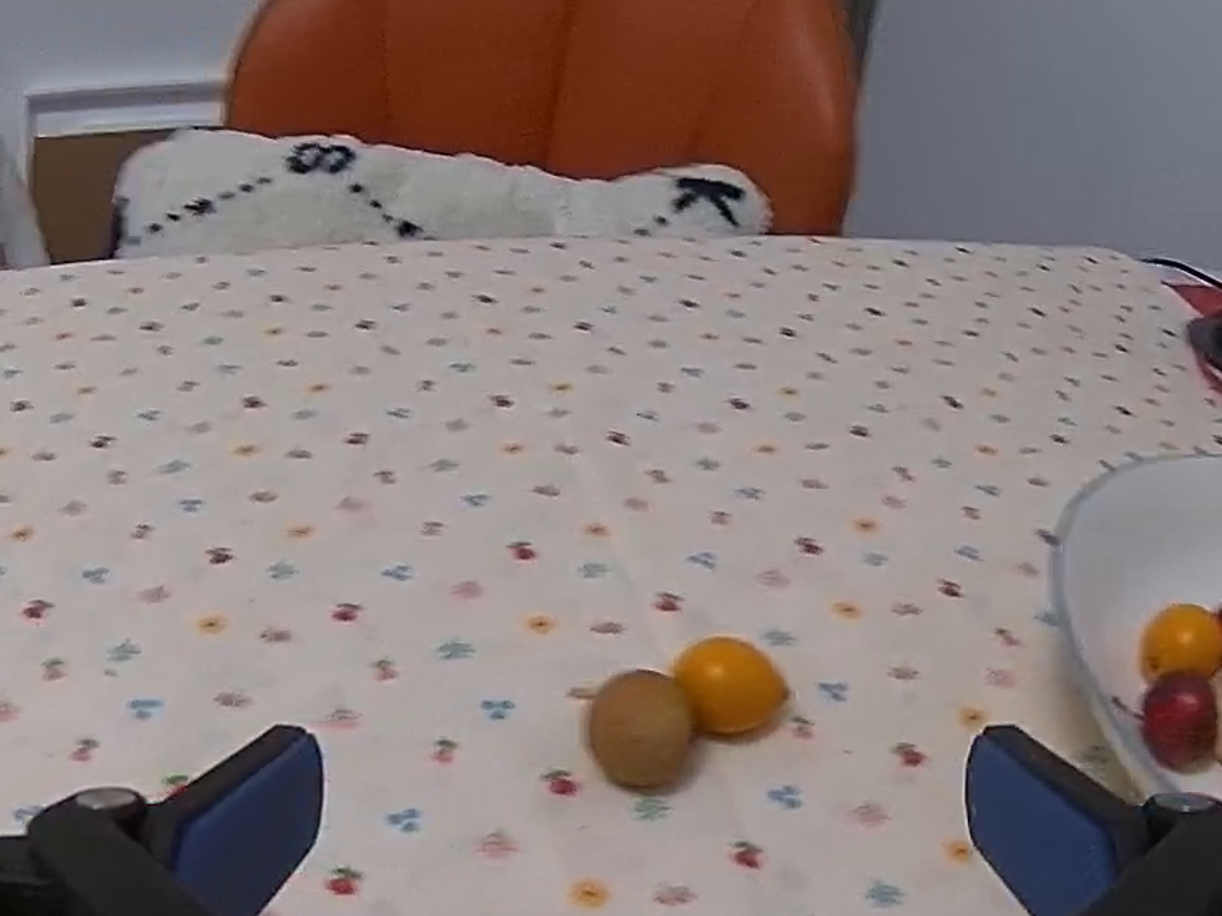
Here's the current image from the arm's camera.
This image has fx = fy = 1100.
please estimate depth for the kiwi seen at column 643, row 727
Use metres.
about 0.244 metres
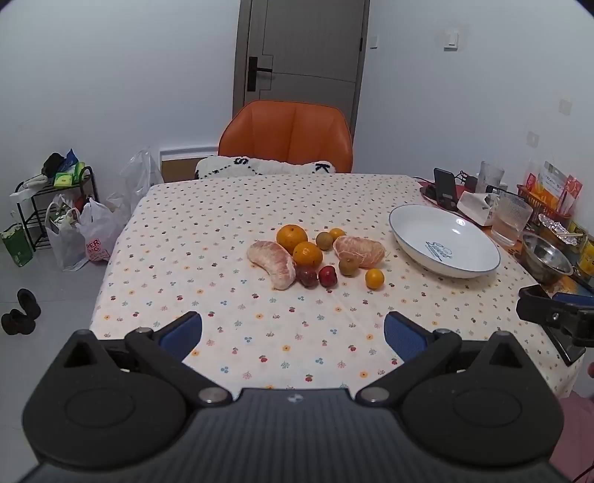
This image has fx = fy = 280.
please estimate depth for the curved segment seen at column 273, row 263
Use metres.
about 0.348 metres
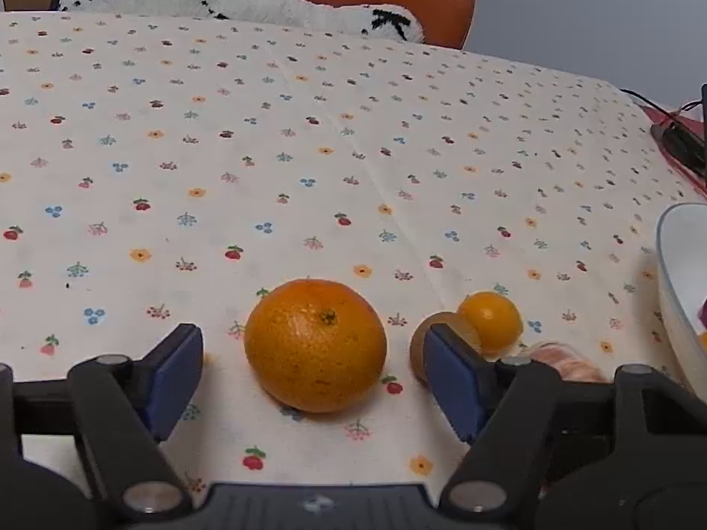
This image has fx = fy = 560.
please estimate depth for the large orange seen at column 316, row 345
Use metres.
about 0.152 metres
